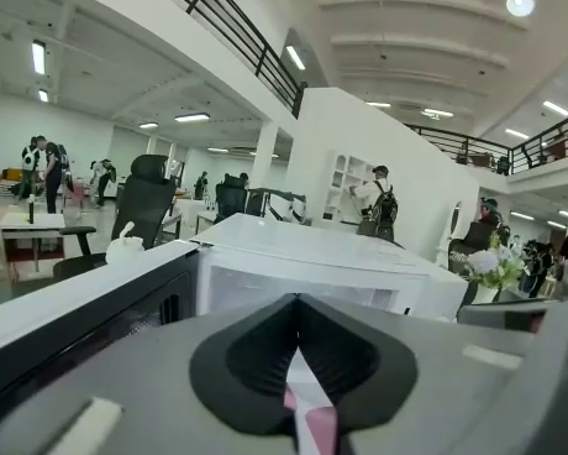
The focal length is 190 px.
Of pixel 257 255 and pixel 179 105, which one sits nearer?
pixel 257 255

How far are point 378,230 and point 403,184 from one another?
117.7 centimetres

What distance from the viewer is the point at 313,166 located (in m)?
3.068

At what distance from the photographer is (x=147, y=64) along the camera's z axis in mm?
1590

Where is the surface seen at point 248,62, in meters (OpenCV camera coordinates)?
(-0.563, -2.380, 2.128)

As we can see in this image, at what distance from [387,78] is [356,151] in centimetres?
318.5

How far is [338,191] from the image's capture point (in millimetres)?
2738

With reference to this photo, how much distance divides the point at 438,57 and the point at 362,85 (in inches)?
82.43

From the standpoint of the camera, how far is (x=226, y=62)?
1.716 m

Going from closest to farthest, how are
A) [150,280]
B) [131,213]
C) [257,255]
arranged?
[150,280] < [257,255] < [131,213]

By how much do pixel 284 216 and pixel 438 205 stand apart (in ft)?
8.956

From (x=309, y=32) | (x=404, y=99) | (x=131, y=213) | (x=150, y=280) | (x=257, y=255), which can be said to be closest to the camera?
(x=150, y=280)

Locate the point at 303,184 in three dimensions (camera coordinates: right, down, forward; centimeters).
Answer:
(32.6, -73.7, 316.6)

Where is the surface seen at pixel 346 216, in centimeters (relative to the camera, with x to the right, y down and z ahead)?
(98.9, -15.8, 287.6)

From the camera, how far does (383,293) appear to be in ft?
0.890

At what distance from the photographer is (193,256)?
0.201m

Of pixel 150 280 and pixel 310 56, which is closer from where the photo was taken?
pixel 150 280

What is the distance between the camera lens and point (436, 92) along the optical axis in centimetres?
328.9

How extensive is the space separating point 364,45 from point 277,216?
4.501 metres

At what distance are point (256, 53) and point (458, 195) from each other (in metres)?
4.216

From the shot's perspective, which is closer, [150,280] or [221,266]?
[150,280]

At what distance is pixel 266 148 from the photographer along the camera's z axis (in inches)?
115.55

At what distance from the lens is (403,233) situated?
2.810m
